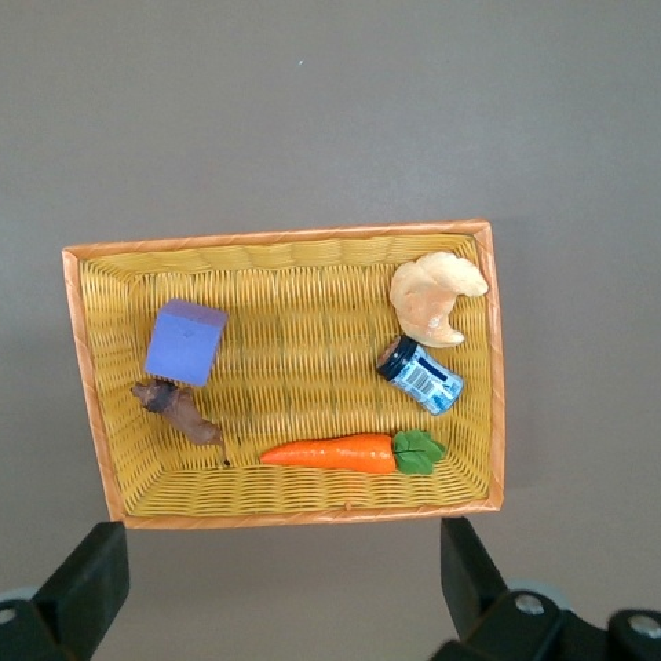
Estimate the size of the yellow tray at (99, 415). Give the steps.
Actual span: about 39.5 cm
Edges: (85, 392), (502, 364)
Span in pixels = sqrt((502 - 85)^2 + (392 - 364)^2) = 418 px
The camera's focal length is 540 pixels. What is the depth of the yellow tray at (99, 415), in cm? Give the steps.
Depth = focal length * actual span / span in pixels = 540 * 39.5 / 418 = 51.0 cm
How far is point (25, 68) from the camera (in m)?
0.527
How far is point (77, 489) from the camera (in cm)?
59.9
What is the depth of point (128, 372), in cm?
54.7
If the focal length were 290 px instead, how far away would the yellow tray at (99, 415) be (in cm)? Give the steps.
Depth = focal length * actual span / span in pixels = 290 * 39.5 / 418 = 27.4 cm
